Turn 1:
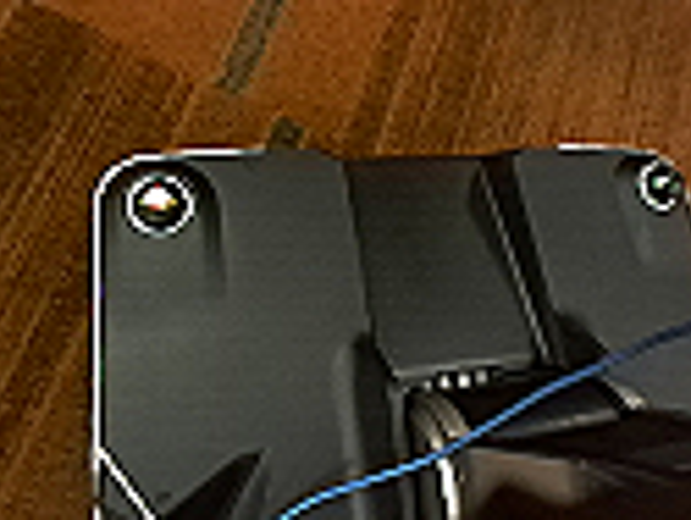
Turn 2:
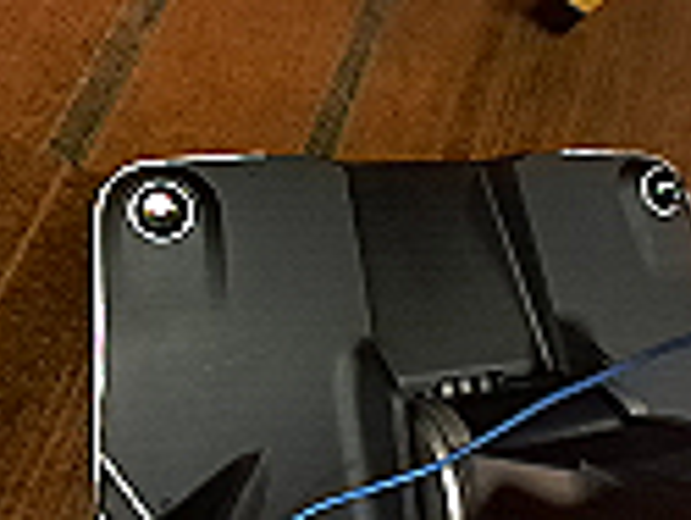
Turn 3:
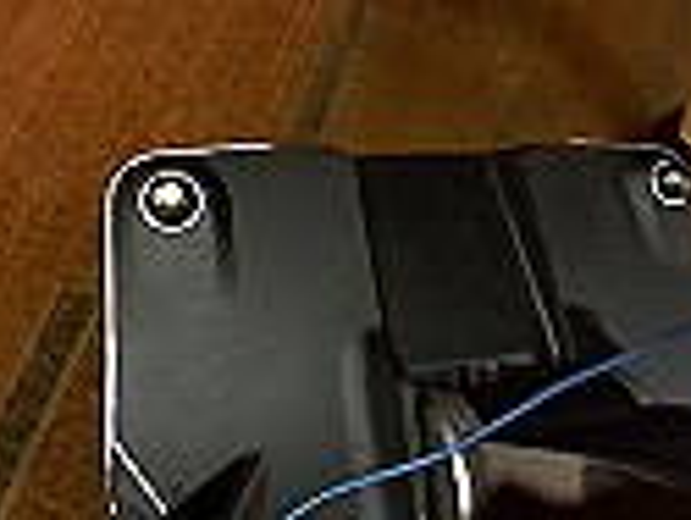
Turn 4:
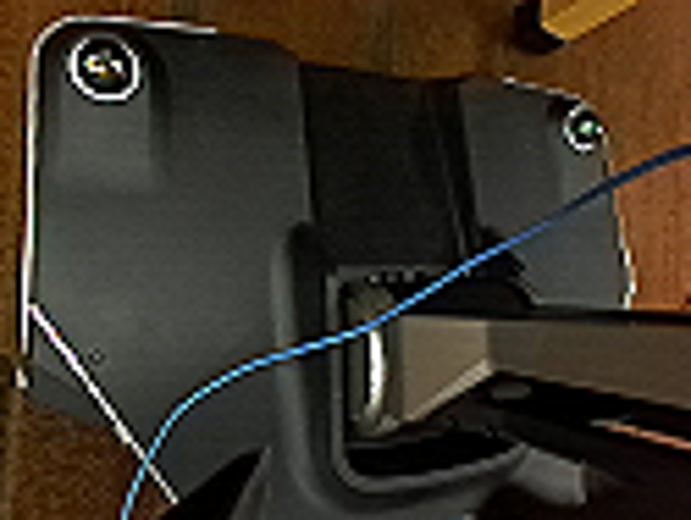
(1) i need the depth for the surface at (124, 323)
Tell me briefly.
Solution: Looks like 38.9 centimeters.
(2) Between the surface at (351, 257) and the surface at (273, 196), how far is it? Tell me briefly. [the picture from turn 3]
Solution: Roughly 9.0 centimeters.
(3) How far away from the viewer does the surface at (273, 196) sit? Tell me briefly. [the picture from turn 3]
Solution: It's roughly 45.6 centimeters from the lens.
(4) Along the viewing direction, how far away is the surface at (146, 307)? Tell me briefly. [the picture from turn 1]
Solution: That's 40.9 centimeters.
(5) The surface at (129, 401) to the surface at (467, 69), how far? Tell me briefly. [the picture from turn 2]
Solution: It's about 76.8 centimeters.
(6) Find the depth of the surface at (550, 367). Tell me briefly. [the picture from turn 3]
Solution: Roughly 47.9 centimeters from the viewpoint.
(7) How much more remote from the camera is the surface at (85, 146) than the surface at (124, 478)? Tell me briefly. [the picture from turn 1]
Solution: 31.3 centimeters farther.
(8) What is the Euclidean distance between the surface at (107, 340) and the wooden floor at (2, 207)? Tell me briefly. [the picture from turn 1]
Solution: About 38.2 centimeters, straight-line.
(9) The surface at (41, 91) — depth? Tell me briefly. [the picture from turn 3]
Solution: Approximately 71.9 centimeters.
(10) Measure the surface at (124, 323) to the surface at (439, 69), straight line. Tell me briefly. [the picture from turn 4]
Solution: Straight line: 72.9 centimeters.
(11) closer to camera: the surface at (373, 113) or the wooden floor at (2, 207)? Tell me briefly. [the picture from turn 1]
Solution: The wooden floor at (2, 207), it seems.
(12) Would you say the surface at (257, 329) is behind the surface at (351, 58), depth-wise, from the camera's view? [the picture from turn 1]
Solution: no
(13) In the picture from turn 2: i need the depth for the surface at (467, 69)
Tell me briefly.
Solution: 88.6 centimeters from the camera.
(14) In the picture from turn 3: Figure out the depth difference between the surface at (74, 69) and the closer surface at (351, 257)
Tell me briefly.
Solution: 28.3 centimeters behind.
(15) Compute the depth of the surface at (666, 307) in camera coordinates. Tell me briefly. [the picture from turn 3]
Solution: Its depth is about 54.4 centimeters.
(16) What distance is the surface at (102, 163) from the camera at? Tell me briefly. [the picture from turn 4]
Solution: It's roughly 40.4 centimeters from the lens.
